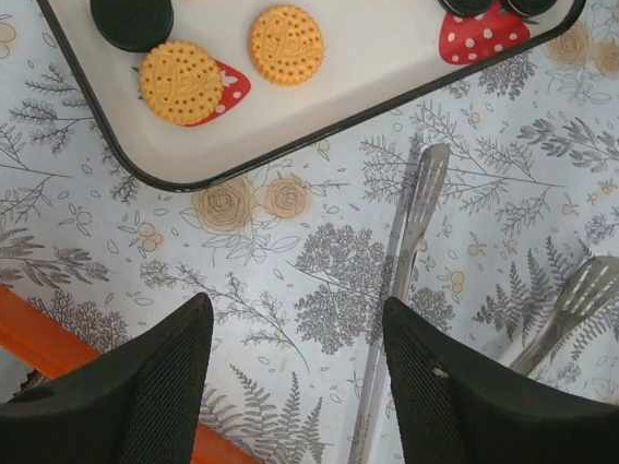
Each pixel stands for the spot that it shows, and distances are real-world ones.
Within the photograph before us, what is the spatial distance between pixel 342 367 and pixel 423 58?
0.730ft

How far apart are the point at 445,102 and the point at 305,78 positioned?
4.24 inches

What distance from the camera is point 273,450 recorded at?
319 millimetres

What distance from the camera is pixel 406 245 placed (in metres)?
0.336

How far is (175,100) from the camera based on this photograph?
0.915 feet

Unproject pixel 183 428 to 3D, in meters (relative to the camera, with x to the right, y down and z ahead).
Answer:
(-0.031, 0.048, 0.113)

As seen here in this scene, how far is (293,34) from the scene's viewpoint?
0.294 metres

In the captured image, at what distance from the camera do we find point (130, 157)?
282mm

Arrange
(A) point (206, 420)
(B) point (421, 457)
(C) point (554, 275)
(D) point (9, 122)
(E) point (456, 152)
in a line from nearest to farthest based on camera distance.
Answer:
(B) point (421, 457)
(D) point (9, 122)
(A) point (206, 420)
(E) point (456, 152)
(C) point (554, 275)

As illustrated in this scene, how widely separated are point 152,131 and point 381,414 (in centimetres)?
25.0

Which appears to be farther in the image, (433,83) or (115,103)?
(433,83)

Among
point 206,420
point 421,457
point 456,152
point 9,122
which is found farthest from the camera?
point 456,152

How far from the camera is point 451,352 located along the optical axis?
0.097m

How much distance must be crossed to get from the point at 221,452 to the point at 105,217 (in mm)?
162

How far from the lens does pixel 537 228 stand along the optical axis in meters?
0.362

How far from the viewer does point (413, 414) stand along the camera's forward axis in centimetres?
10.9

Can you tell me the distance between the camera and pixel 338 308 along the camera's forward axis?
32.6 cm

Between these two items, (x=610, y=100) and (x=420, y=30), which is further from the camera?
(x=610, y=100)

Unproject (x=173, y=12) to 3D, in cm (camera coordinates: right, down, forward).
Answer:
(-8.1, -13.0, 28.0)

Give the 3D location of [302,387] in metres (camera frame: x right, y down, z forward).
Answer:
(-0.005, 0.107, 0.322)

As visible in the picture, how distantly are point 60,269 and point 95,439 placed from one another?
9.63 inches

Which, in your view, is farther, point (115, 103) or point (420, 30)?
point (420, 30)

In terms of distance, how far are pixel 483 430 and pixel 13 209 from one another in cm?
29.0
